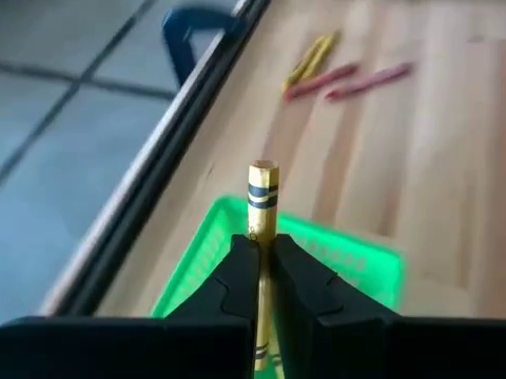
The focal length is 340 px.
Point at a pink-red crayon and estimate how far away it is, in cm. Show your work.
Location: (391, 74)
Opposite edges: (326, 98), (413, 65)
Size in pixels = √((413 − 326)² + (98 − 65)²) = 93 px
Real size ≈ 9.2 cm
Depth = focal length × real size / size in pixels = 340 × 9.2 / 93 = 33.6 cm
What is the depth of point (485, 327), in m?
0.03
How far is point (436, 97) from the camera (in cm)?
30.4
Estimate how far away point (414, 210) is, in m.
0.25
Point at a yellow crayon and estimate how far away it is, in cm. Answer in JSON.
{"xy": [265, 172], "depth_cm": 9.3}
